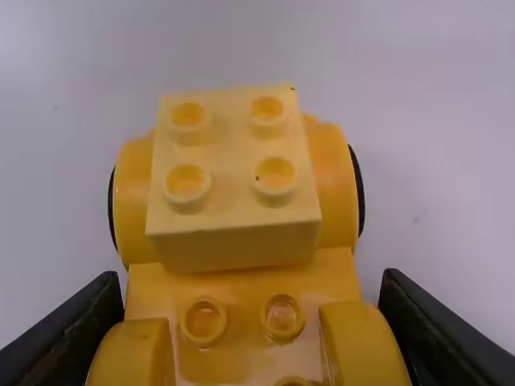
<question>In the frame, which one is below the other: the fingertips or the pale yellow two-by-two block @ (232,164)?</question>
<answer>the fingertips</answer>
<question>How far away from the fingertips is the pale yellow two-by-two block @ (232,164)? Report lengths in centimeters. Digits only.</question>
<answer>3.4</answer>
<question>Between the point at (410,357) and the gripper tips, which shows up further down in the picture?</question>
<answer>the point at (410,357)</answer>
